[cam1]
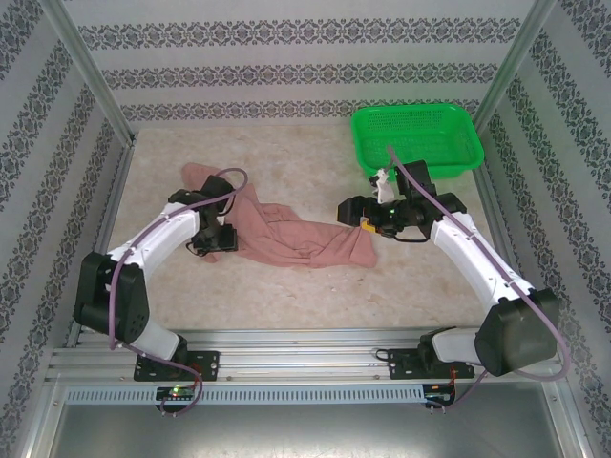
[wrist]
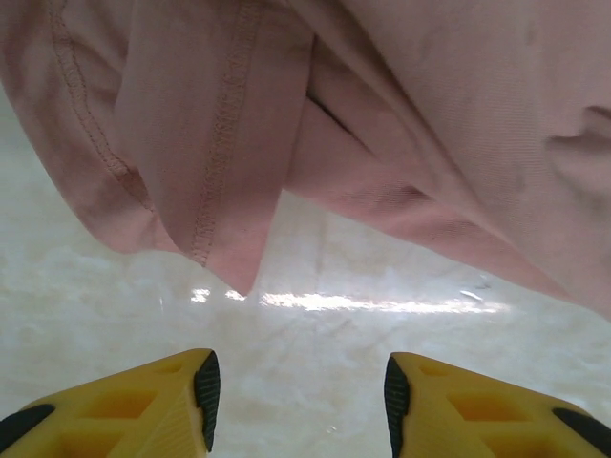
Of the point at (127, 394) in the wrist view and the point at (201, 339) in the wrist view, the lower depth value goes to the point at (127, 394) in the wrist view.
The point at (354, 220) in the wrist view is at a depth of 15 cm.
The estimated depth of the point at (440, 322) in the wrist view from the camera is 18 cm.
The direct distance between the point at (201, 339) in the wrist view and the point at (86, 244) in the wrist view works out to 7 cm.
